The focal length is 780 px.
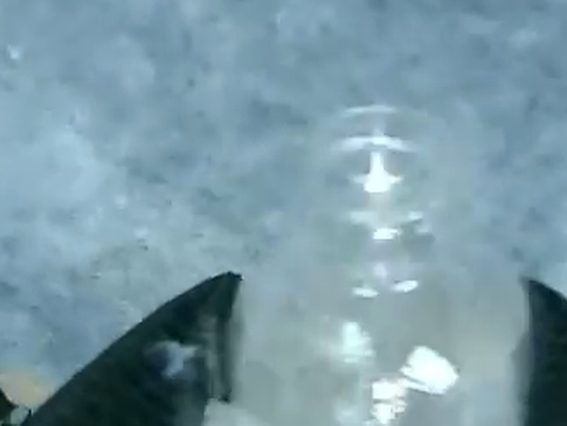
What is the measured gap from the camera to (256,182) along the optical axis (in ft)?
0.398

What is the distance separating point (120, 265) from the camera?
0.466ft

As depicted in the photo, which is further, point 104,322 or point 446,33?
point 104,322

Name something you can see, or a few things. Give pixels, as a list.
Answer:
- clear bottle (377, 418)

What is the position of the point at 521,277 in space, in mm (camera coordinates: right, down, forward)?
(36, 10, 116)

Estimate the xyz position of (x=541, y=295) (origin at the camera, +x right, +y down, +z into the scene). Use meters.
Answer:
(0.038, 0.012, 0.114)

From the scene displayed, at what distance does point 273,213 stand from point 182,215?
1.6 centimetres

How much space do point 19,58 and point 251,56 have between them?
37mm

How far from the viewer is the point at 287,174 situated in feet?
0.388

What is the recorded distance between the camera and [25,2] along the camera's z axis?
4.40 inches

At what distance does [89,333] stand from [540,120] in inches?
3.83

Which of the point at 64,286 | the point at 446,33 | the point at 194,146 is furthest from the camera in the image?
the point at 64,286

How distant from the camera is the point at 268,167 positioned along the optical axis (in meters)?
0.119

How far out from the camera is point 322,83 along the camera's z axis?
0.107 m

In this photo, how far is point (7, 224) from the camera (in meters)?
0.143

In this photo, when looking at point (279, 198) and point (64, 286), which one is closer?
point (279, 198)

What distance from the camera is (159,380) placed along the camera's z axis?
0.333ft

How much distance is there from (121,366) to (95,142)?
1.55 inches
